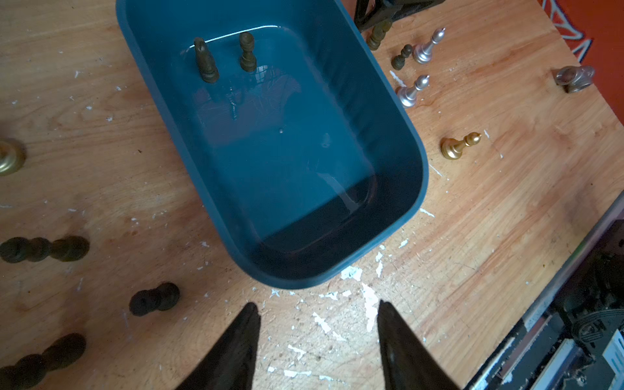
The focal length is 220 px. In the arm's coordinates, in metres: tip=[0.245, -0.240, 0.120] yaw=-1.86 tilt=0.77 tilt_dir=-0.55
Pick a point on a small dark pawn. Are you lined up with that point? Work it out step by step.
Small dark pawn: pixel (159, 298)
Going straight down, the gripper lands at: (299, 296)
Offset right in the image ≈ -0.086 m
Offset up in the image ≈ -0.004 m
Image right, in the arm's axes = (cos(yaw), sin(yaw)) = (cos(-1.86), sin(-1.86)) = (-0.285, -0.958)
Image up, in the arm's axes = (-sin(yaw), cos(yaw)) = (0.958, -0.285)
Move = offset right * image right + offset up * image up = -0.086 * (-0.285, -0.958) + (-0.004) * (0.958, -0.285) = (0.021, 0.084) m
Target = tip + move = (0.245, -0.240) + (0.021, 0.084) = (0.266, -0.156) m
Distance to move = sqrt(0.021^2 + 0.084^2) = 0.087 m
Lined up (within 0.02 m)? 0.087 >= 0.02, so no
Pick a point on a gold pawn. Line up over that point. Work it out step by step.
Gold pawn: pixel (453, 147)
Going straight down, the gripper lands at: (299, 296)
Offset right in the image ≈ 0.187 m
Offset up in the image ≈ 0.135 m
Image right, in the arm's axes = (cos(yaw), sin(yaw)) = (cos(-1.86), sin(-1.86)) = (-0.285, -0.958)
Image up, in the arm's axes = (-sin(yaw), cos(yaw)) = (0.958, -0.285)
Move = offset right * image right + offset up * image up = 0.187 * (-0.285, -0.958) + 0.135 * (0.958, -0.285) = (0.076, -0.218) m
Target = tip + move = (0.245, -0.240) + (0.076, -0.218) = (0.321, -0.458) m
Distance to move = sqrt(0.076^2 + (-0.218)^2) = 0.231 m
Lined up to begin with (within 0.02 m)? 0.231 >= 0.02, so no
